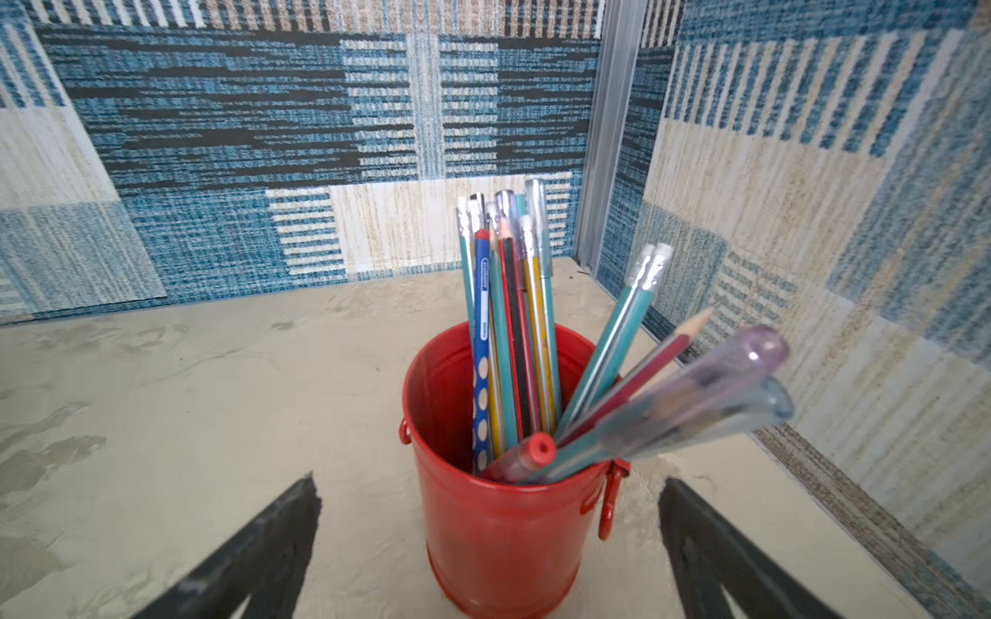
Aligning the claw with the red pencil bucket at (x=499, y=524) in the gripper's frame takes 0.3 cm right and 3.9 cm down.
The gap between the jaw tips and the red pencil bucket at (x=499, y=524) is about 4.4 cm.
